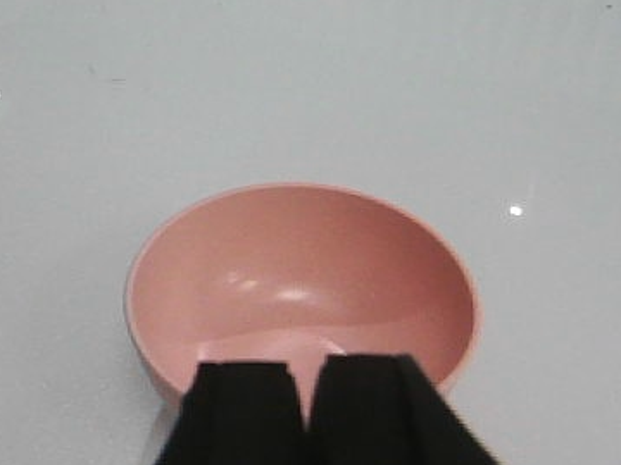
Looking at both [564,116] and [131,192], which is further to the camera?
[564,116]

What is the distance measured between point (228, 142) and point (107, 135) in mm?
73

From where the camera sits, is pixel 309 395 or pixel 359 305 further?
pixel 359 305

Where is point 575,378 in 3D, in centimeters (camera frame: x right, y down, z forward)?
(11.9, 6.5, 39.1)

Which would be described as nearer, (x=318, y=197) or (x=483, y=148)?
(x=318, y=197)

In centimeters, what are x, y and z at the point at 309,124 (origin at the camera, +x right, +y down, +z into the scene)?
(-0.1, -6.8, 53.3)

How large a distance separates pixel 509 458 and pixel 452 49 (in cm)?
35.6

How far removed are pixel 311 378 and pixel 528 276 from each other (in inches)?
5.50

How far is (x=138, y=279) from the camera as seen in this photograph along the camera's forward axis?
0.335 m

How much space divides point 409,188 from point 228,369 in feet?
1.287

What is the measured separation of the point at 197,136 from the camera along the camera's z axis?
1.684 ft

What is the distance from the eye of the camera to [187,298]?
1.204 feet

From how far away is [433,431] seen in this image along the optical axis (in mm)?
92

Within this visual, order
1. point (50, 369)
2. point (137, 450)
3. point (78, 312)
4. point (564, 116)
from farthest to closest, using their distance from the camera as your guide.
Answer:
point (564, 116) > point (78, 312) > point (50, 369) > point (137, 450)

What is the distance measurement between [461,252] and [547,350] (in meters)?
0.072

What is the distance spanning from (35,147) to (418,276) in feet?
0.813

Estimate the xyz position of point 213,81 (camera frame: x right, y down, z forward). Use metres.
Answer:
(-0.065, -0.101, 0.565)

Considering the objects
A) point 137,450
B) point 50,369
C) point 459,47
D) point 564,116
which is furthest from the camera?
point 459,47

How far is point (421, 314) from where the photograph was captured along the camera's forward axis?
0.371 metres

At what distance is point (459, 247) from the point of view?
454 mm

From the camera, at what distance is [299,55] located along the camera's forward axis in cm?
60.1

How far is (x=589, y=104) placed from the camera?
0.580m

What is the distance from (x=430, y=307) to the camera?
14.48 inches
